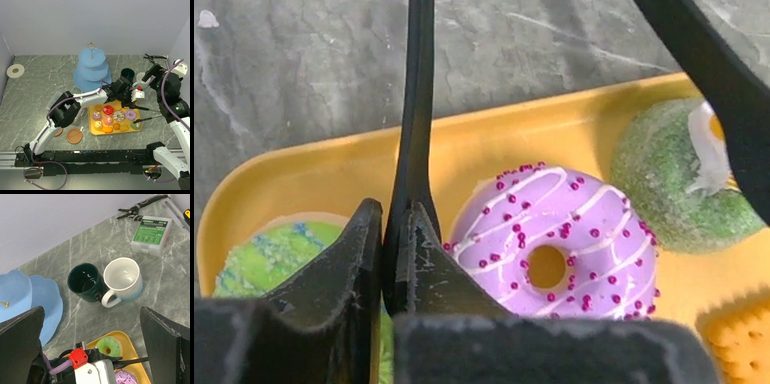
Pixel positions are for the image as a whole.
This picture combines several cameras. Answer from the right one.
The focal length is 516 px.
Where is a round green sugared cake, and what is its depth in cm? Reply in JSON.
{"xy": [670, 182], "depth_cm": 16.4}
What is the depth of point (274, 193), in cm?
19.8
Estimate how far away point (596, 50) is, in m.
0.202
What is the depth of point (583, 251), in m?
0.161
